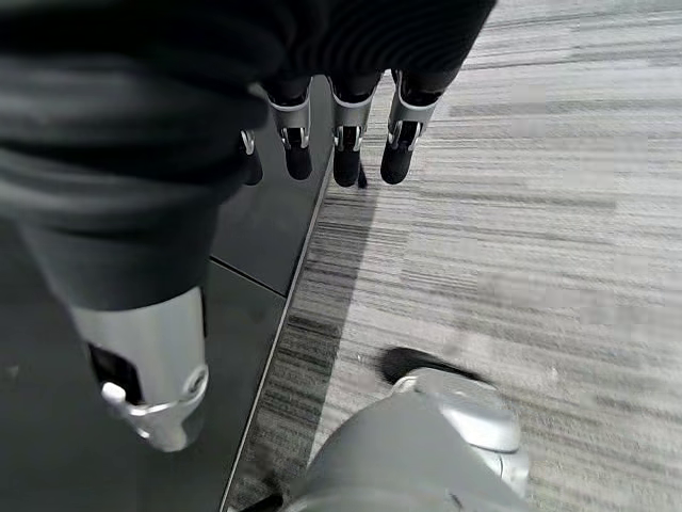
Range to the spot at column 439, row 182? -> 694 mm
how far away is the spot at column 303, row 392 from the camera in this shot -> 653 mm
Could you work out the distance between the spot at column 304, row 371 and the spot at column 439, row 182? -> 471 mm
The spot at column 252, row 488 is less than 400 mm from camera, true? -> nope
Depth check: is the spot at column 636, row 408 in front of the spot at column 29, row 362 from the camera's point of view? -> nope
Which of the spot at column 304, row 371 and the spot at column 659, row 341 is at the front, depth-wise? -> the spot at column 659, row 341
